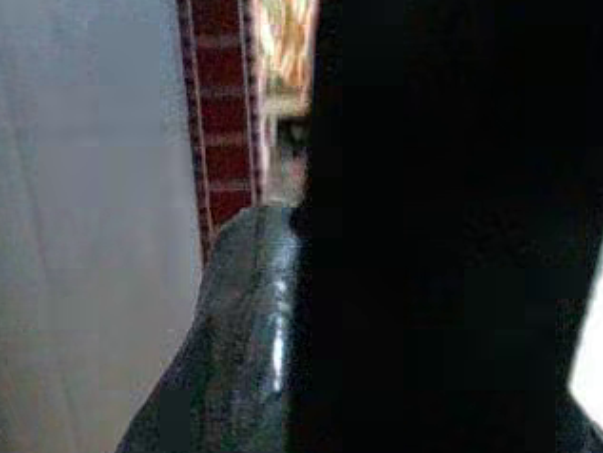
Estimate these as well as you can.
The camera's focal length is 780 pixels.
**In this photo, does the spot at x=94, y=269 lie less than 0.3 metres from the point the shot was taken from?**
no

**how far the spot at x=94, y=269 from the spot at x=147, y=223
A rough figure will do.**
8 centimetres

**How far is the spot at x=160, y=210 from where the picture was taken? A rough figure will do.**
78 centimetres

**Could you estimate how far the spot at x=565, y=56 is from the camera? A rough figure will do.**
5 centimetres

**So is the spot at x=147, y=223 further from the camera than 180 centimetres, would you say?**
no

